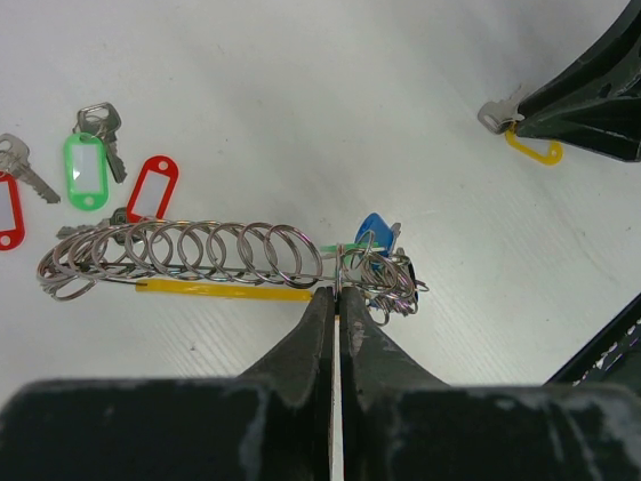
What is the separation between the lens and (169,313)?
0.934ft

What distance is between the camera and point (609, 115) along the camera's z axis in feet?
0.842

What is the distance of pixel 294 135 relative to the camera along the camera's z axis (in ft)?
0.992

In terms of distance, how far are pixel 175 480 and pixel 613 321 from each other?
0.376 m

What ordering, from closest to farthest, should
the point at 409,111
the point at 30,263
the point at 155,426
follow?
the point at 155,426 → the point at 30,263 → the point at 409,111

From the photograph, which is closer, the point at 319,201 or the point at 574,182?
the point at 319,201

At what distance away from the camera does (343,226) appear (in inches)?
11.90

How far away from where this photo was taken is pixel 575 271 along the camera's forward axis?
32.2 cm

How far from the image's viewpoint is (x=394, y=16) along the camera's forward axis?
1.042 ft

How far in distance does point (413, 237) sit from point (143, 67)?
211mm

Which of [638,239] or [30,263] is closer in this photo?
[30,263]

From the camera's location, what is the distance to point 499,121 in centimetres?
32.2

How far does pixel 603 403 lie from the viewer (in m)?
0.031

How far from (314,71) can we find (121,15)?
0.426ft

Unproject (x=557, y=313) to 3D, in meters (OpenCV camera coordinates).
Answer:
(0.174, 0.054, 0.318)

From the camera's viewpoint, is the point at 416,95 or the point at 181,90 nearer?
the point at 181,90

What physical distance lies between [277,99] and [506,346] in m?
0.236

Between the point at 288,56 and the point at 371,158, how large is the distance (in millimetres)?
90

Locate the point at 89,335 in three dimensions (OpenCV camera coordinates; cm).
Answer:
(-14.0, 5.8, 27.8)

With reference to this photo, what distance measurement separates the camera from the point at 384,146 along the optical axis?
310 millimetres

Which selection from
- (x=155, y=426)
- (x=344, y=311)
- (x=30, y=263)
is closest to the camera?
(x=155, y=426)

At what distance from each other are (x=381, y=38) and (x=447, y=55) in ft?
0.167

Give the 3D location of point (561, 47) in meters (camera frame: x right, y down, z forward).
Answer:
(0.188, -0.151, 0.334)
